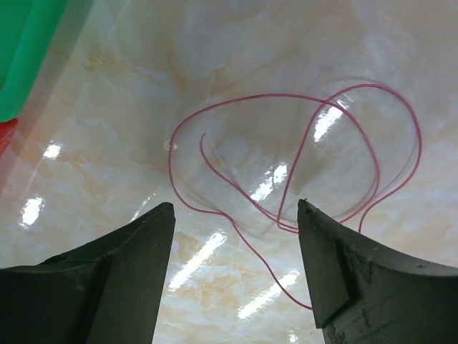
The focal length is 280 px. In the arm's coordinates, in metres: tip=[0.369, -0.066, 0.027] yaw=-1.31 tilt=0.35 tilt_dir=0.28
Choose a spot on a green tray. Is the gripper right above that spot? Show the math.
Green tray: at (29, 21)
Going straight down, the gripper lands at: (234, 194)
Offset right in the image ≈ -0.064 m
Offset up in the image ≈ 0.089 m
Image right, in the arm's axes = (cos(yaw), sin(yaw)) = (cos(-1.31), sin(-1.31)) = (0.258, -0.966)
Image up, in the arm's axes = (-sin(yaw), cos(yaw)) = (0.966, 0.258)
Move = offset right × image right + offset up × image up = -0.064 × (0.258, -0.966) + 0.089 × (0.966, 0.258) = (0.069, 0.085) m
New position = tip + move = (0.369, -0.066) + (0.069, 0.085) = (0.438, 0.019) m
Distance to move = √(0.069² + 0.085²) = 0.109 m
Lined up (within 0.02 m)? 0.109 ≥ 0.02, so no
